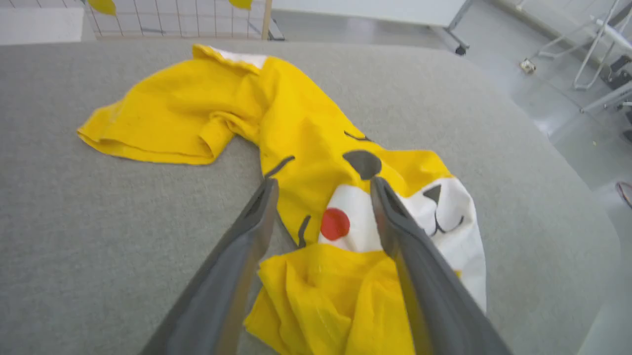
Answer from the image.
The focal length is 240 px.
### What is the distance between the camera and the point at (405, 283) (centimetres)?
7.0 cm

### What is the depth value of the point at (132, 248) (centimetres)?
14.1 cm

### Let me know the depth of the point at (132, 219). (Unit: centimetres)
14.9 cm

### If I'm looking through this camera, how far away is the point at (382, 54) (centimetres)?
39.4 cm

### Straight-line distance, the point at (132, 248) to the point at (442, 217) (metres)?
0.192 m

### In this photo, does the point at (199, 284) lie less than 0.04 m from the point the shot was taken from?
No

